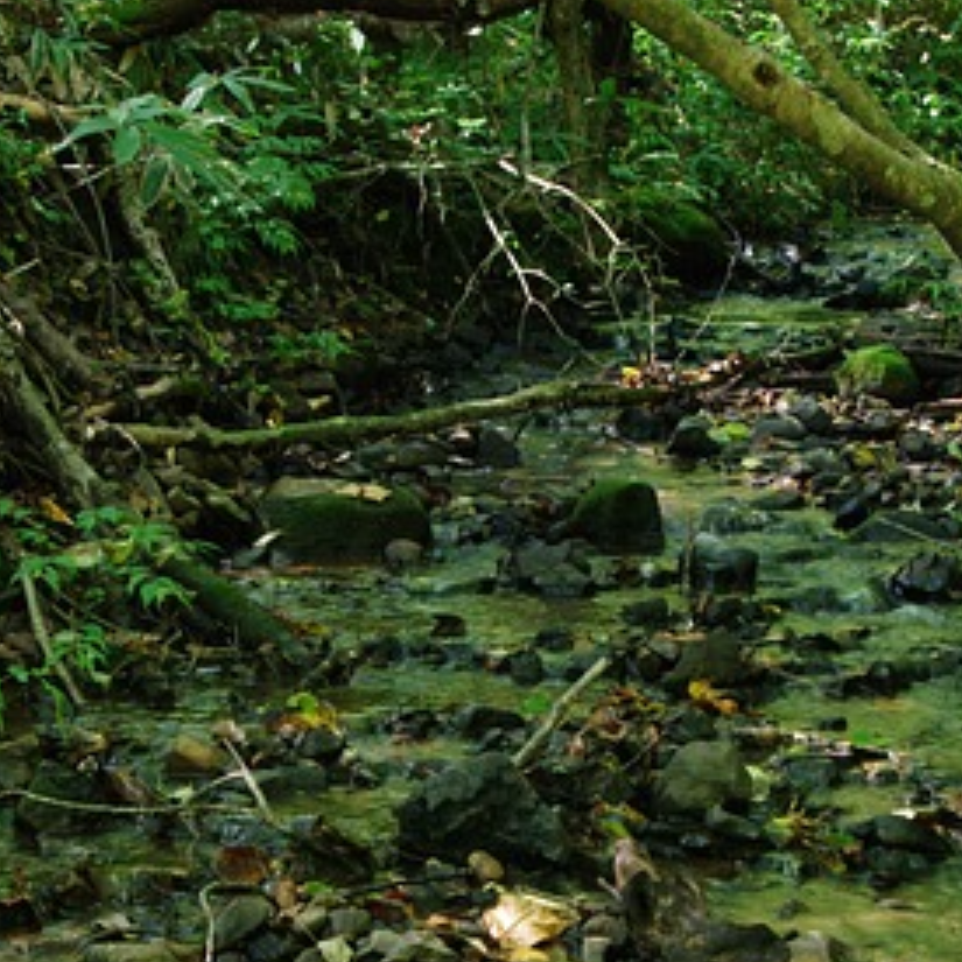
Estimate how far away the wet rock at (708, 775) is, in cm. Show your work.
Edges: (653, 782), (751, 782)
True size ≈ 26.9 cm
Size in the image = 751 - 653 = 98 px
Focal length ≈ 2100 px
Depth = focal length * true size / size in the image = 2100 * 26.9 / 98 = 576.4 cm
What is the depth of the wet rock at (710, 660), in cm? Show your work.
Edges: (668, 670), (755, 669)
True size ≈ 28.3 cm
Size in the image = sqrt((755 - 668)^2 + (670 - 669)^2) = 87 px
Depth = focal length * true size / size in the image = 2100 * 28.3 / 87 = 683.1 cm
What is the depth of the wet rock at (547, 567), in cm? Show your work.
Edges: (499, 566), (594, 579)
True size ≈ 36.9 cm
Size in the image = sqrt((594 - 499)^2 + (579 - 566)^2) = 96 px
Depth = focal length * true size / size in the image = 2100 * 36.9 / 96 = 807.2 cm
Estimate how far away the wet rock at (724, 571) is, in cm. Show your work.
Edges: (681, 567), (759, 567)
True size ≈ 29.8 cm
Size in the image = 759 - 681 = 78 px
Depth = focal length * true size / size in the image = 2100 * 29.8 / 78 = 802.3 cm
